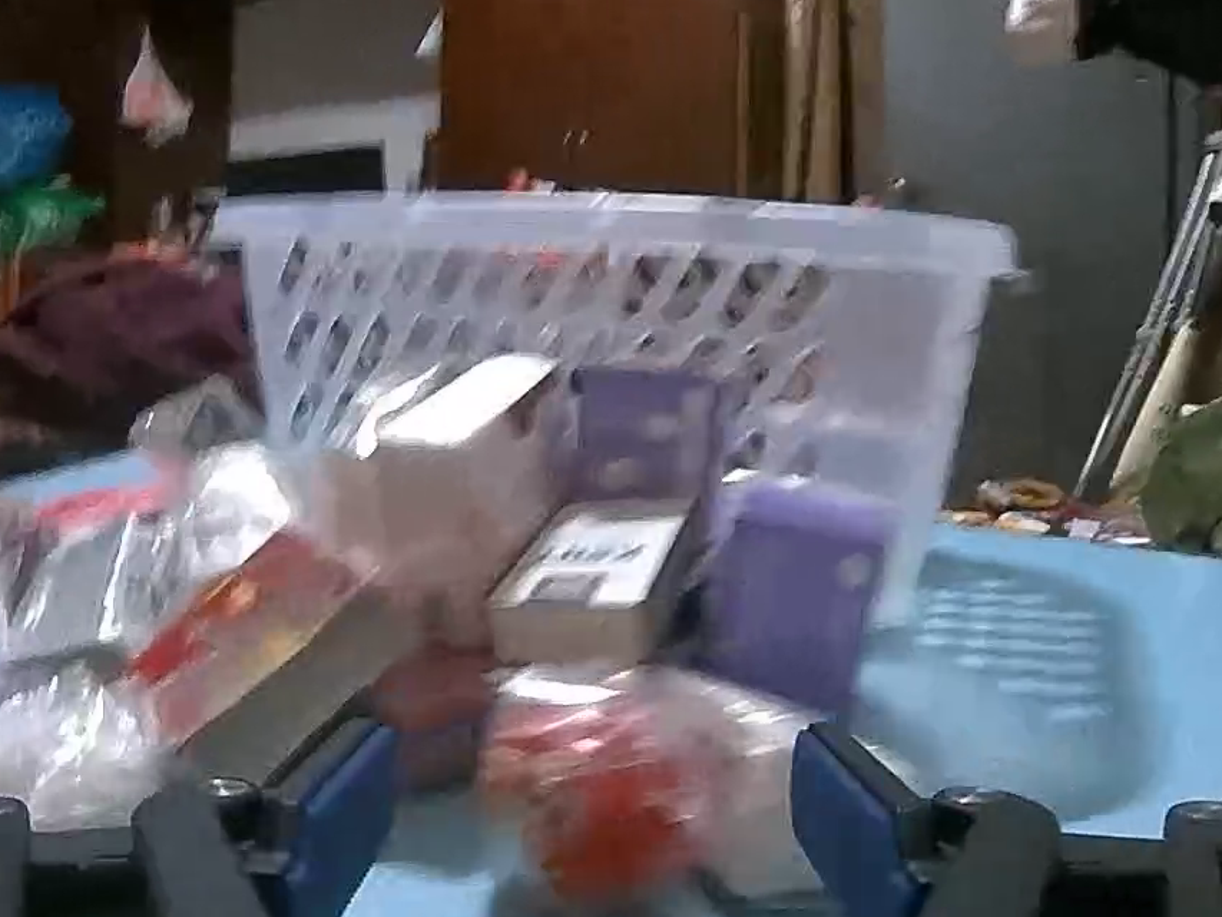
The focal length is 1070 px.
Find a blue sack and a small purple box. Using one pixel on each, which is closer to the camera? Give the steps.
Blue sack: pixel (7, 129), depth ≈ 282.4 cm
Small purple box: pixel (804, 556), depth ≈ 25.3 cm
Compare the depths: 25.3 < 282.4
Answer: small purple box
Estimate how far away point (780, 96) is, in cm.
264.4
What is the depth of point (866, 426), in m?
0.309
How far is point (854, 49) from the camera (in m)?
2.671
